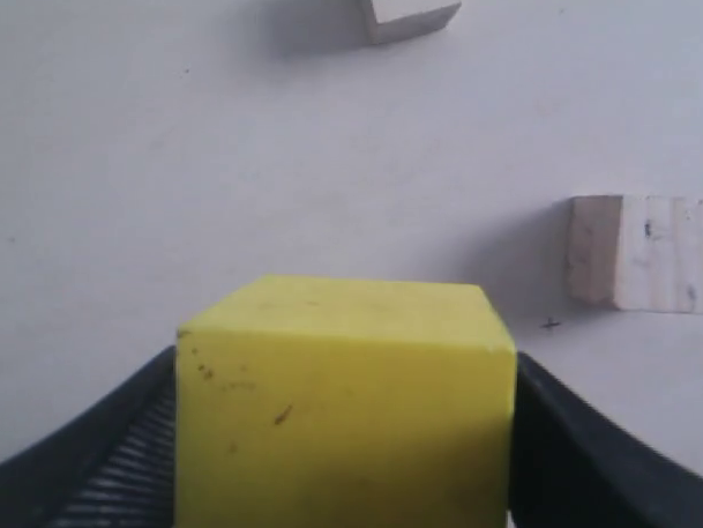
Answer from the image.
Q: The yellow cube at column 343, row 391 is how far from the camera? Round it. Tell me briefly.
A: The yellow cube at column 343, row 391 appears at a camera distance of 9 cm.
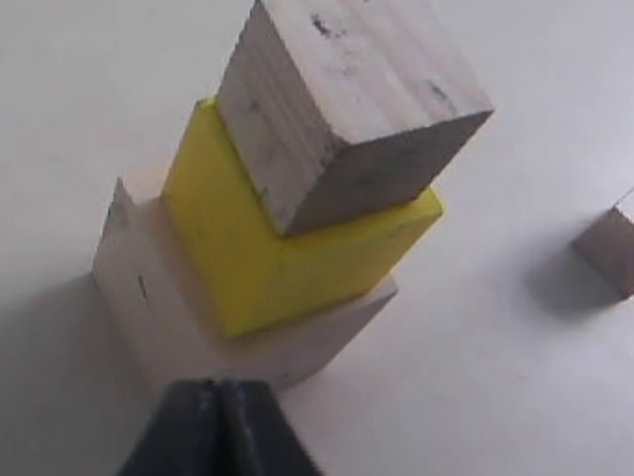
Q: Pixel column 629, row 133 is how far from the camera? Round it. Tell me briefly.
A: Pixel column 629, row 133 appears at a camera distance of 54 cm.
